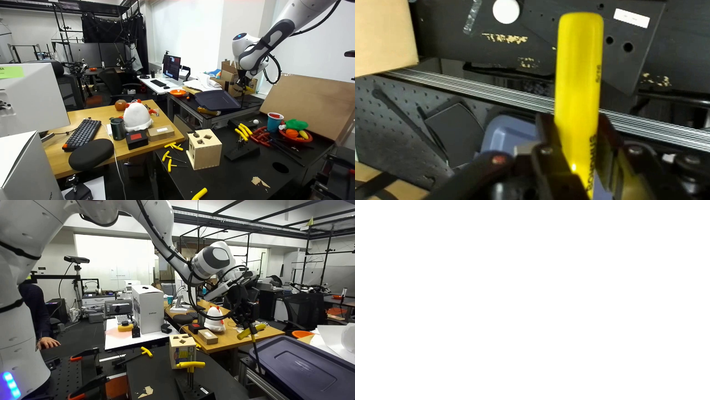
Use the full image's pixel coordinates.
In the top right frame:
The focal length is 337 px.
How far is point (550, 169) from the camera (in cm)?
11.4
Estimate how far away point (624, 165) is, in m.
0.12
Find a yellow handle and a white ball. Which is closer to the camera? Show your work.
Yellow handle: pixel (578, 80), depth ≈ 14.5 cm
White ball: pixel (506, 10), depth ≈ 50.0 cm
Comparison: 14.5 < 50.0
Answer: yellow handle
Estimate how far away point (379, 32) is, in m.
0.57
